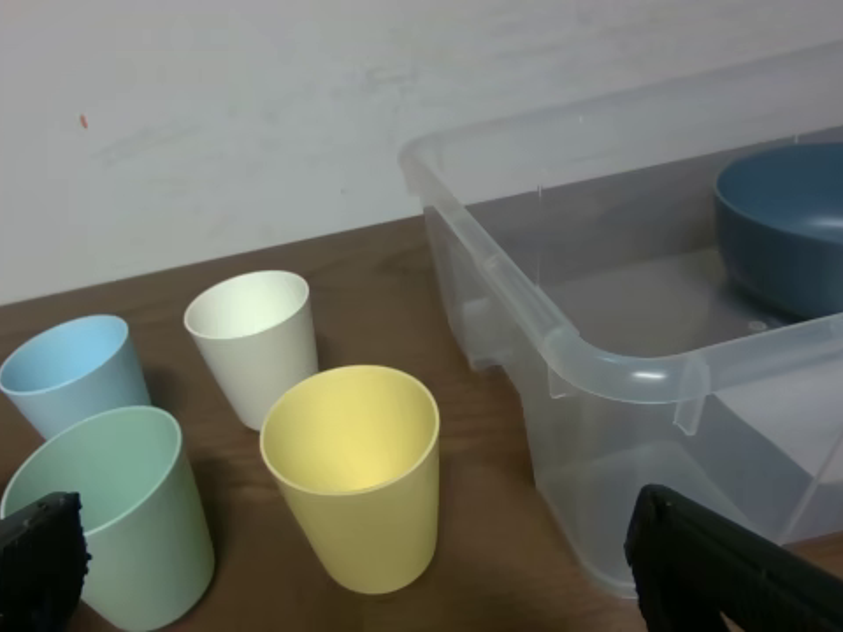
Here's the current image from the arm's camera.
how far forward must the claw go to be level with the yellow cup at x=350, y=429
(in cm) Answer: 15.8 centimetres
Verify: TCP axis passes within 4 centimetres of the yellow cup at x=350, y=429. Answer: no
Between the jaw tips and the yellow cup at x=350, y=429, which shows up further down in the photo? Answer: the jaw tips
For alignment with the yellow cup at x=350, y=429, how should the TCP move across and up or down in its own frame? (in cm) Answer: right 0.3 centimetres, down 10.2 centimetres
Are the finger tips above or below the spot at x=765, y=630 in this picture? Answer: above
